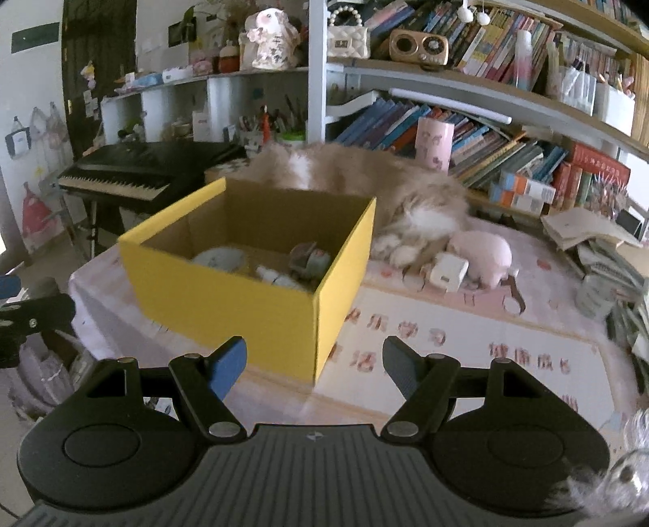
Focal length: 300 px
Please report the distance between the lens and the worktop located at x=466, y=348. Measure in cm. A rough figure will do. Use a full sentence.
The camera is separated from the worktop located at x=466, y=348 by 33 cm.

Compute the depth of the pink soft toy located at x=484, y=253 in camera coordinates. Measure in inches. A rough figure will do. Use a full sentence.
From the viewpoint of this photo, the pink soft toy located at x=484, y=253 is 16 in away.

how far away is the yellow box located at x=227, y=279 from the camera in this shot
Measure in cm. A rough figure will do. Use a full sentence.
The estimated depth of the yellow box located at x=227, y=279 from the camera is 24 cm.

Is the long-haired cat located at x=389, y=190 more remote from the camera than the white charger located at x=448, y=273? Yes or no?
Yes.

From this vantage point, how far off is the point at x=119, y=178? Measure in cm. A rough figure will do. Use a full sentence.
Along the camera's viewing axis, the point at x=119, y=178 is 82 cm out.

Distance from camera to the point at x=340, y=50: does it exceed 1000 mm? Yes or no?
No.

